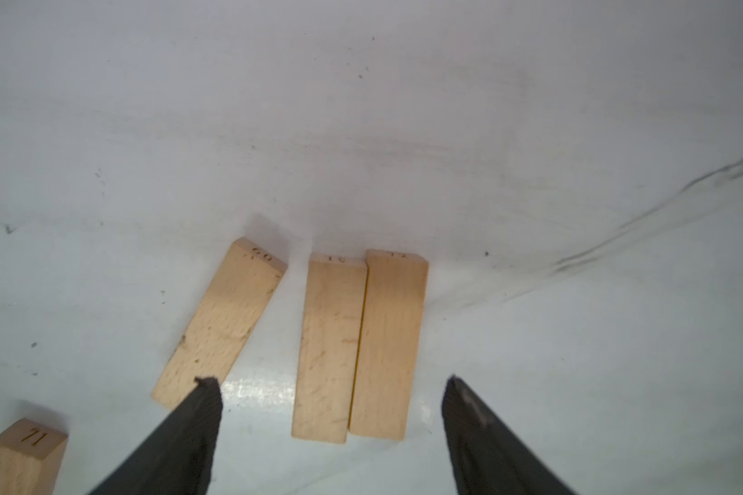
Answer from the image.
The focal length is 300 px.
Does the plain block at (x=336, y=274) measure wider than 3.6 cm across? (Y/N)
N.

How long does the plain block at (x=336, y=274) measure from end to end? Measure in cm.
7.6 cm.

